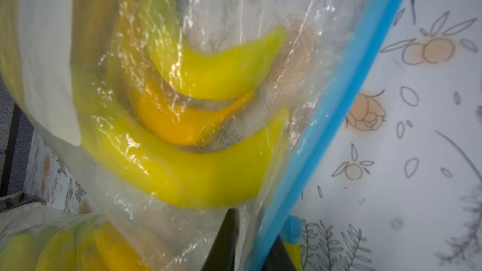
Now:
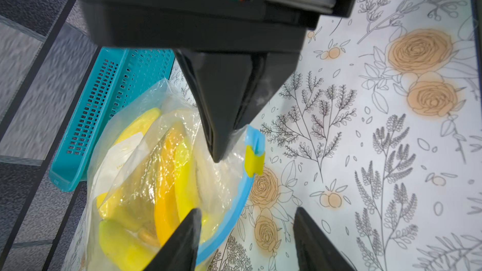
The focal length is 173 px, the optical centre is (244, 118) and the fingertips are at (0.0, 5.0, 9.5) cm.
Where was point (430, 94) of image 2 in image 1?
out of view
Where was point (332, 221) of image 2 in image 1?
[426, 88]
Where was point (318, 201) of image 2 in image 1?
[399, 58]
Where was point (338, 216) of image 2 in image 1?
[441, 78]
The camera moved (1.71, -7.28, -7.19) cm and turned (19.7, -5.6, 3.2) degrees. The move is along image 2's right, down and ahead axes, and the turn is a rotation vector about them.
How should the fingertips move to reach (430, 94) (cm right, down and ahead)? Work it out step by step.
Same point in image 1: out of view, so can't triangulate
Depth ≈ 13.1 cm
Right of the camera = (x - centre x) × depth / focal length = (430 - 244) × 13.1 / 173 = 14.1 cm
Down from the camera = (y - centre y) × depth / focal length = (94 - 118) × 13.1 / 173 = -1.8 cm
Offset = (right, down, depth) - fingertips = (14.1, -1.8, 13.1) - (0.0, 5.0, 9.5) = (14.1, -6.8, 3.6) cm
Would the fingertips close on that exact spot? no
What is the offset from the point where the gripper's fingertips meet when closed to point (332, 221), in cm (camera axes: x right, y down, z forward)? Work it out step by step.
Same point in image 1: (426, 88)
Lens distortion: small
With the camera's turn undone = (426, 88) rotated by (-19.7, 5.6, -3.2) degrees = (463, 136)
Shift in x = 463 - 332 = 131 px
Pixels from centre = 463 - 244 = 219 px
Depth = (focal length × move right - pixels from centre × move ahead) / shift = (173 × 1.71 - 219 × (-7.19)) / 131 = (295.83 - (-1574.61)) / 131 = 1870.44 / 131 = 14.3 cm
Right of the camera ≈ 7.3 cm
Down from the camera ≈ 8.0 cm
Offset = (right, down, depth) - fingertips = (7.3, 8.0, 14.3) - (0.0, 5.0, 9.5) = (7.3, 3.0, 4.8) cm
Would the fingertips close on that exact spot? no
